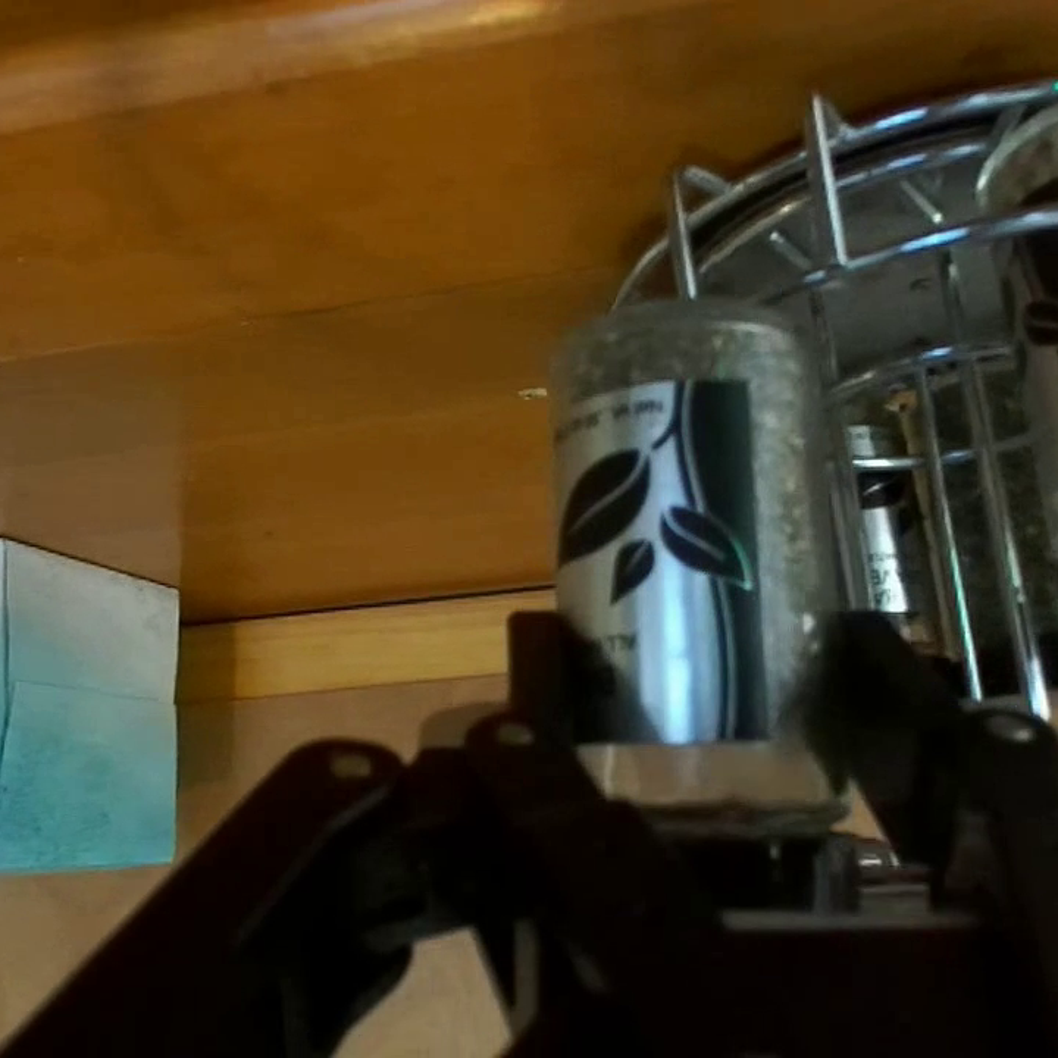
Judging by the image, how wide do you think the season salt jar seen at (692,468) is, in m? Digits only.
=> 0.041
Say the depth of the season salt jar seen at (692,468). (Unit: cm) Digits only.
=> 15.4
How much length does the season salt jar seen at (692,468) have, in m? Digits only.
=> 0.072
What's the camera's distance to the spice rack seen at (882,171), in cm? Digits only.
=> 20.2
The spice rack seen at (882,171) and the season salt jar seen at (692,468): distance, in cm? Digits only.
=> 8.7
